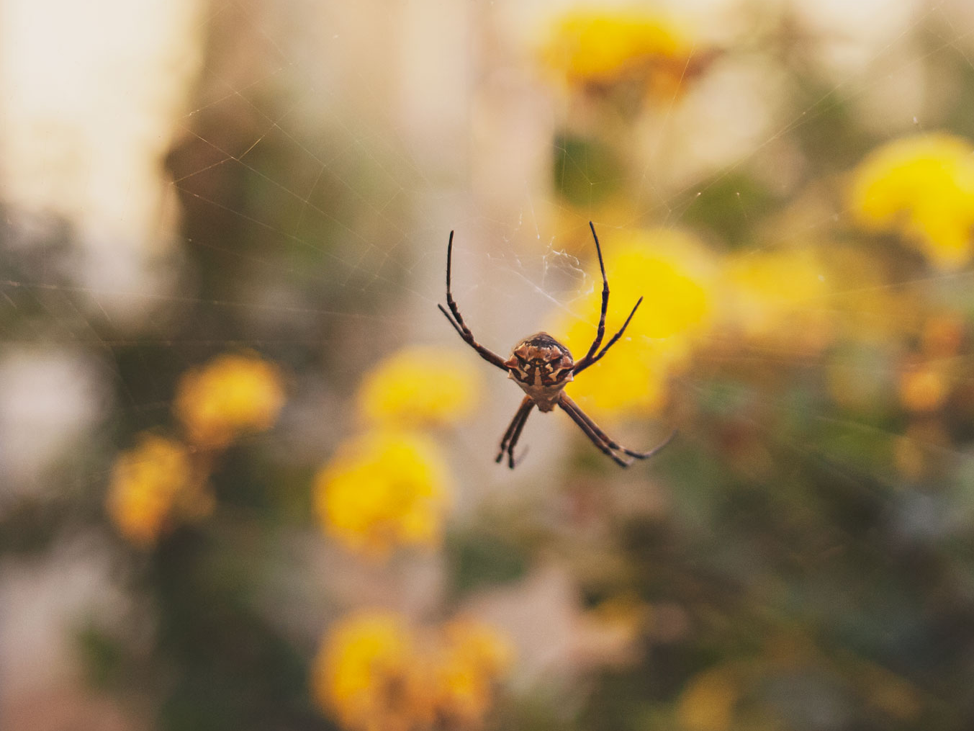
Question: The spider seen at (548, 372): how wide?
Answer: 3.6 centimetres

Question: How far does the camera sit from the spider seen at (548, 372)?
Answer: 15.0 centimetres

